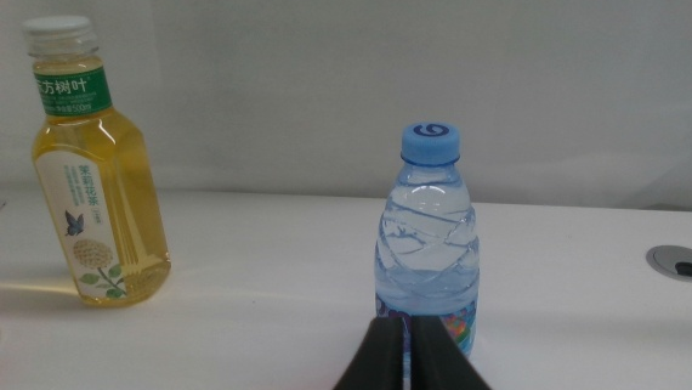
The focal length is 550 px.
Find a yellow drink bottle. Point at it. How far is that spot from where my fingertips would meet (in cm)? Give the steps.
Where the fingertips would meet: at (413, 361), depth ~ 11.9 cm
Yellow drink bottle: at (98, 174), depth ~ 36.7 cm
Forward = object depth - fingertip depth = 36.7 - 11.9 = 24.8 cm
Right of the fingertips ~ -19.4 cm
Down from the fingertips ~ -5.8 cm
Straight-line distance = sqrt(forward**2 + right**2 + down**2) = sqrt(24.8**2 + (-19.4)**2 + (-5.8)**2) = 32.0 cm
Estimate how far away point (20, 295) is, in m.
0.435
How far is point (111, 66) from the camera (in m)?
0.543
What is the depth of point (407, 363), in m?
0.136
